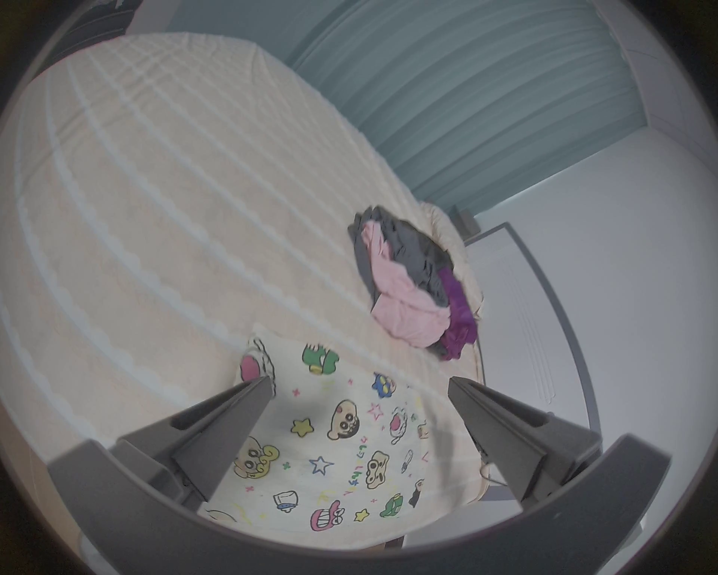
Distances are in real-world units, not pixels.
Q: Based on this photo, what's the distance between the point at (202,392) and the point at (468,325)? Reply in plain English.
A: Estimated: 50.6 cm.
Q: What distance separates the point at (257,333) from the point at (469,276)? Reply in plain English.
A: ~94.5 cm
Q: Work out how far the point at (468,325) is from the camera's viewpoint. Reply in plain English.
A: Estimated at 43.0 cm.
